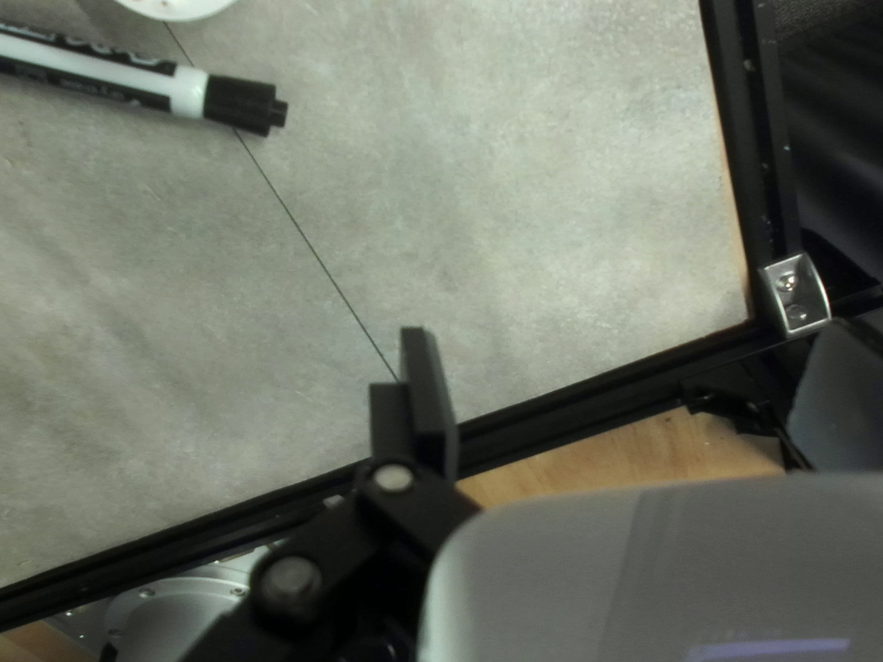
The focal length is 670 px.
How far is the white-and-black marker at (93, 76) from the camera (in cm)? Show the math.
Real size ≈ 1.5 cm
Opposite edges: (89, 94), (100, 47)
Apparent size = √((100 - 89)² + (94 - 47)²) = 48 px
Distance from the camera = focal length · real size / apparent size = 670 · 1.5 / 48 = 20.9 cm
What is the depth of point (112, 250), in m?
0.262
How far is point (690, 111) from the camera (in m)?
0.243
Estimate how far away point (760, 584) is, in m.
0.069
